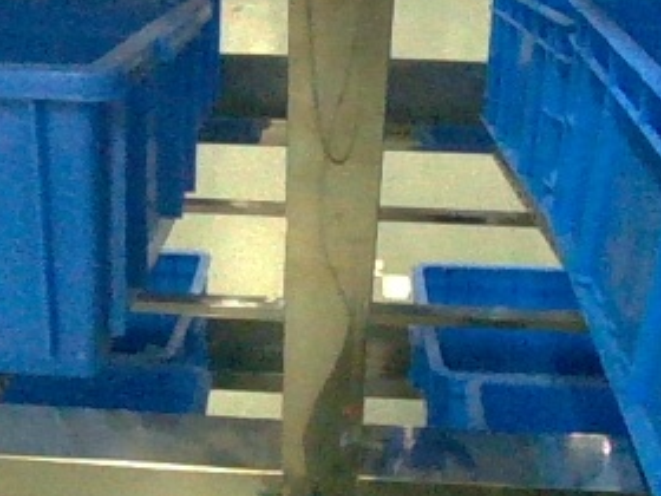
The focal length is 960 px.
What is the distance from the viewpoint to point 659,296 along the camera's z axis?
1.457ft

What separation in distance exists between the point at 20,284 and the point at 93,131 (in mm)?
93

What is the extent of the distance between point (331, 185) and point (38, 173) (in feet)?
0.545

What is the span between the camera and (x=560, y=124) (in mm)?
687

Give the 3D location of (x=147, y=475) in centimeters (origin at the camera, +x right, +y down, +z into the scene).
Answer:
(-9.1, 11.3, 47.2)

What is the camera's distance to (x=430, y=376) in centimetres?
102.4

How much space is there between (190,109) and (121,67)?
324 millimetres

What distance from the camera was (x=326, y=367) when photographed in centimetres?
43.0

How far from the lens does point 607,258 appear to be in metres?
0.560

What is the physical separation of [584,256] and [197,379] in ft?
1.596

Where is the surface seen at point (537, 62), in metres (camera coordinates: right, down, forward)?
(0.164, -0.148, 0.764)

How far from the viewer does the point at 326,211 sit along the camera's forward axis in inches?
15.25

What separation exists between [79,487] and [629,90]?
0.358 m

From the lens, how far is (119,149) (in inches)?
19.51

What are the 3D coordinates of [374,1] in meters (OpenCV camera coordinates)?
(0.015, -0.090, 0.344)

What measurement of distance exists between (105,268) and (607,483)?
0.275 m

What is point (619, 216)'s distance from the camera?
0.539 m

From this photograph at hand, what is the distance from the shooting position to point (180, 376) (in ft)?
3.215
